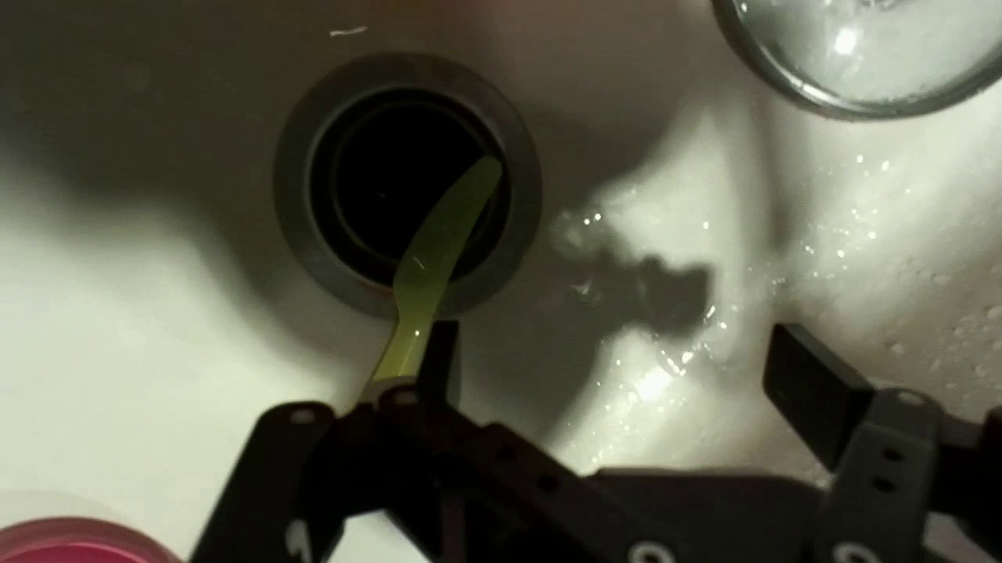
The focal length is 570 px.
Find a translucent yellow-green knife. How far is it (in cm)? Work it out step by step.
Pixel: (433, 252)
Edge pixels: (402, 256), (449, 276)
Apparent size = sqrt((449 - 402)**2 + (276 - 256)**2) = 51 px
Physical size ~ 2.3 cm
Depth = focal length * physical size / apparent size = 570 * 2.3 / 51 = 25.7 cm
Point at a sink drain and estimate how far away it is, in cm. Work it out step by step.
Pixel: (401, 118)
Edge pixels: (275, 188), (539, 181)
Apparent size = sqrt((539 - 275)**2 + (188 - 181)**2) = 264 px
Physical size ~ 11.1 cm
Depth = focal length * physical size / apparent size = 570 * 11.1 / 264 = 24.0 cm
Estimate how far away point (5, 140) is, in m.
0.221
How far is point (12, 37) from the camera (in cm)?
21.3
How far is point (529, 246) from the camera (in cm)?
25.6
